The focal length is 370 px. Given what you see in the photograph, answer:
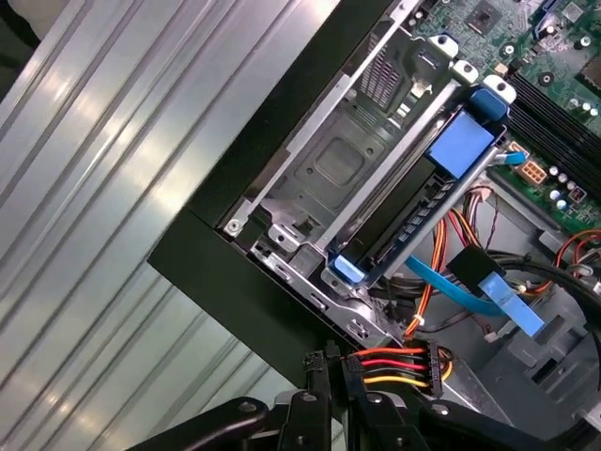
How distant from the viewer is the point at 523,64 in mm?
306

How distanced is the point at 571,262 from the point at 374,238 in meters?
0.23

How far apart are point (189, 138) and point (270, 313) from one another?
0.24m

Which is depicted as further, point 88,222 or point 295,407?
point 88,222

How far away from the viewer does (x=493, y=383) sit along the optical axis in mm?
307

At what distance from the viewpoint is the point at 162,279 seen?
0.38 meters

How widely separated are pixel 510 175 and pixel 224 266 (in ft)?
0.86

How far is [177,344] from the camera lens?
0.38 meters

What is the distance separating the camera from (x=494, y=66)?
30.9cm

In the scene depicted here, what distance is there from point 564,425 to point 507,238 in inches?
6.05

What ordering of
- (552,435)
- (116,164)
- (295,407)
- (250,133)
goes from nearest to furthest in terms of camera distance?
1. (295,407)
2. (250,133)
3. (552,435)
4. (116,164)

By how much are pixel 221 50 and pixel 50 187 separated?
22.5 cm

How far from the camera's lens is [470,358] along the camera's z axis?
34.3 centimetres

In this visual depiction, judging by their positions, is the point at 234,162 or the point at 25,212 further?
the point at 25,212

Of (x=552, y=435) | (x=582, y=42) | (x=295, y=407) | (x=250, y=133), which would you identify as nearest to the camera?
(x=295, y=407)

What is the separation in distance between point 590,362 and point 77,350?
48.3 cm

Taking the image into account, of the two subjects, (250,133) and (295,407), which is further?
(250,133)

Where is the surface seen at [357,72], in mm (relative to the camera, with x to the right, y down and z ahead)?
(27, -75, 176)

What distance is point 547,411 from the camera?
0.25m

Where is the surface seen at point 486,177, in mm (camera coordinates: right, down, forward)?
(163, -46, 323)

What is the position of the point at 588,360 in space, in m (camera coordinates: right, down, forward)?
(0.236, 0.107, 0.301)

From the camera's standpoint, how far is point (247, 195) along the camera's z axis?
186 mm

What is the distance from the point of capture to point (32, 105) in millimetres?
374
